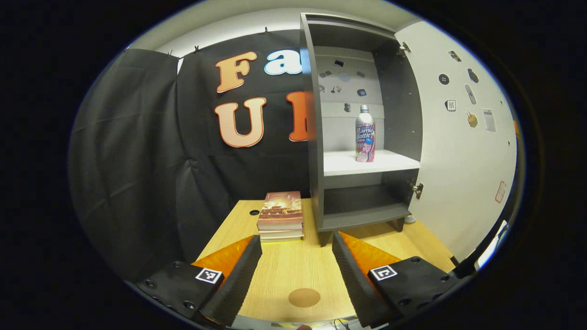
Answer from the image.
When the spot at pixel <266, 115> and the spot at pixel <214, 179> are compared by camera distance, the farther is the spot at pixel <214, 179>.
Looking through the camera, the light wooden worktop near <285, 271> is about 40.1 cm away.
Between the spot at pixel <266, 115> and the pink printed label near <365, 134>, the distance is 59.4 cm.
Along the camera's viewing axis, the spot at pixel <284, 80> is 78.2 cm out.
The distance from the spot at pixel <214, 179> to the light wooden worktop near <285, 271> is 84.5 cm.
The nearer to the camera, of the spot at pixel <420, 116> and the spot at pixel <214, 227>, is the spot at pixel <420, 116>.
